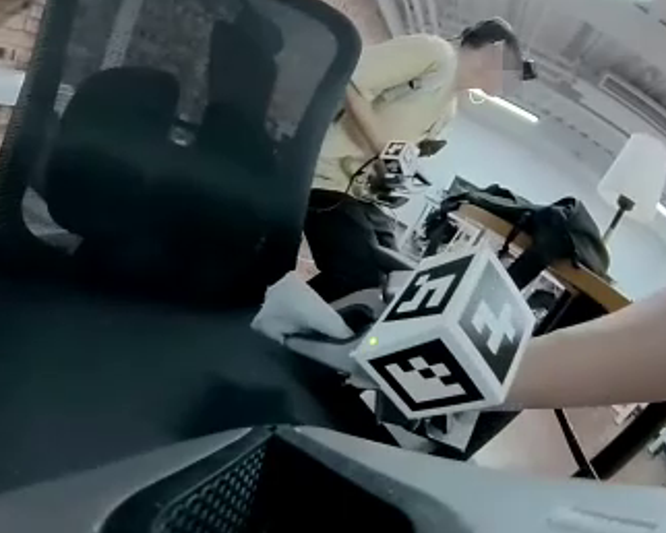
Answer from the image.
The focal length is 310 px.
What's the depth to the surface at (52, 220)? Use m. Looks like 0.285 m.
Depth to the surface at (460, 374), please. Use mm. 161 mm or so.
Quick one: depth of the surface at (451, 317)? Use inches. Depth: 6.0 in.
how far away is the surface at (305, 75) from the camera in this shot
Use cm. Around 47.8 cm.
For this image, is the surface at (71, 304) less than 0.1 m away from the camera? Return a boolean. False
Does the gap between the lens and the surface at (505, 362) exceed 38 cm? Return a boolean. False
